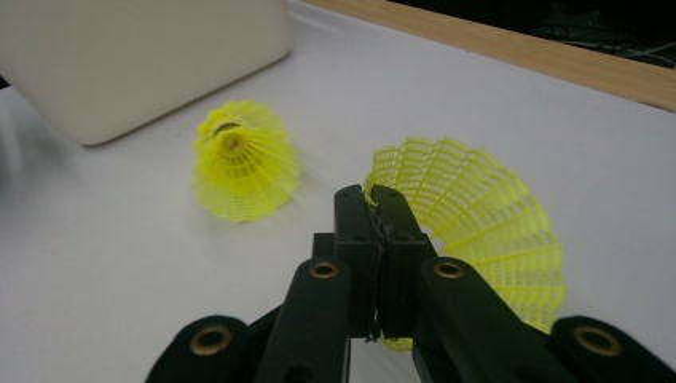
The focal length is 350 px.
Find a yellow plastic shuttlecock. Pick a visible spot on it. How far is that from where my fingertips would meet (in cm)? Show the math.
Where the fingertips would meet: at (364, 211), depth ≈ 11.2 cm
Yellow plastic shuttlecock: at (247, 168), depth ≈ 24.9 cm
Forward = object depth - fingertip depth = 24.9 - 11.2 = 13.7 cm
Right of the fingertips ≈ -7.3 cm
Down from the fingertips ≈ -2.3 cm
Total distance = √(forward² + right² + down²) = √(13.7² + (-7.3)² + (-2.3)²) = 15.7 cm
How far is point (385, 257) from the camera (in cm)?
8.4
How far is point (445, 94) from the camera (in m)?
0.29
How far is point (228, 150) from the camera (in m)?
0.24
